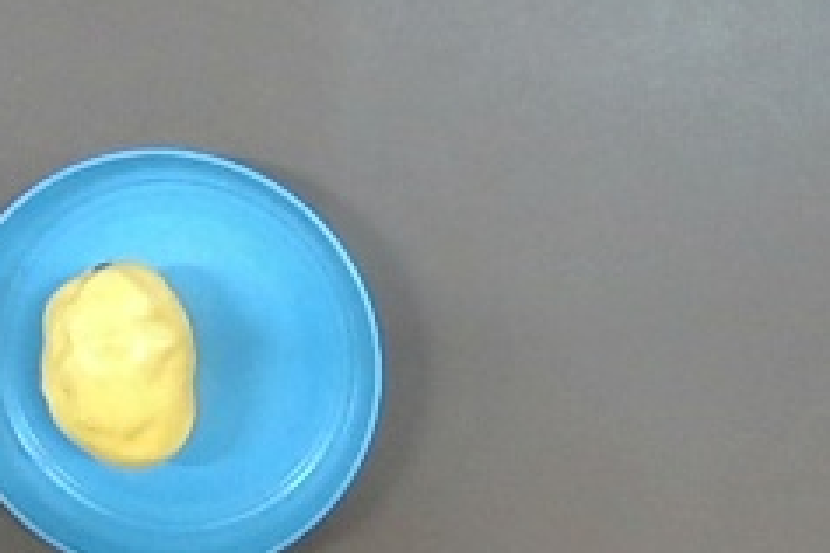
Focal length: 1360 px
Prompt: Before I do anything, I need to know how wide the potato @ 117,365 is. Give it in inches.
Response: 2.6

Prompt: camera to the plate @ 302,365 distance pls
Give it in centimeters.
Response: 62.5

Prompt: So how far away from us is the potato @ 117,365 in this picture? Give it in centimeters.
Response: 57.7

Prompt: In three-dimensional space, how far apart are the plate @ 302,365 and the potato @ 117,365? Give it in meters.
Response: 0.088

